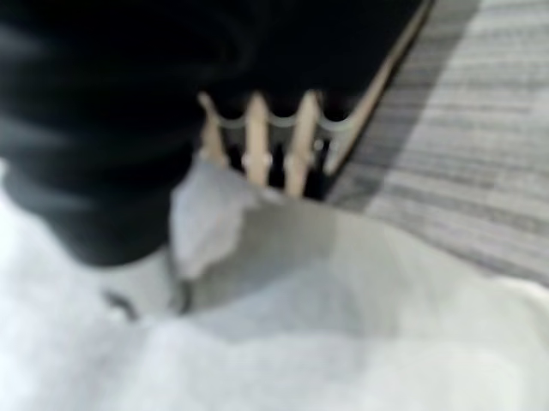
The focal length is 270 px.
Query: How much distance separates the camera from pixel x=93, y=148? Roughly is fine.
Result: The camera sees pixel x=93, y=148 at a depth of 7 cm.
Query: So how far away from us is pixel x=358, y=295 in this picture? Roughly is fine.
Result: From the lens, pixel x=358, y=295 is about 13 cm away.
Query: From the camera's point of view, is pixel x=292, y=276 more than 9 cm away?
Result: yes
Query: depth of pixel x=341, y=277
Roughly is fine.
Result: Looking through the camera, pixel x=341, y=277 is about 14 cm away.
